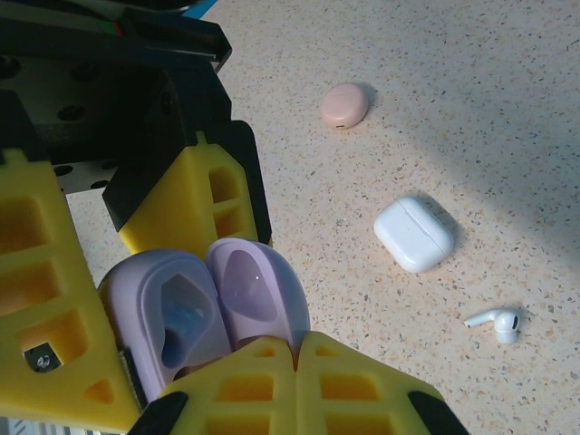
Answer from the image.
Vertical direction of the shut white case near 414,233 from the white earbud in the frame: up
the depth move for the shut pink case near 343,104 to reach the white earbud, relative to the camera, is closer
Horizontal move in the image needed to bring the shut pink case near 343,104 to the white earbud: right.
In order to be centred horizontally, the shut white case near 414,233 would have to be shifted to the left.
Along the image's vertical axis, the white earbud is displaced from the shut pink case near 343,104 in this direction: down.
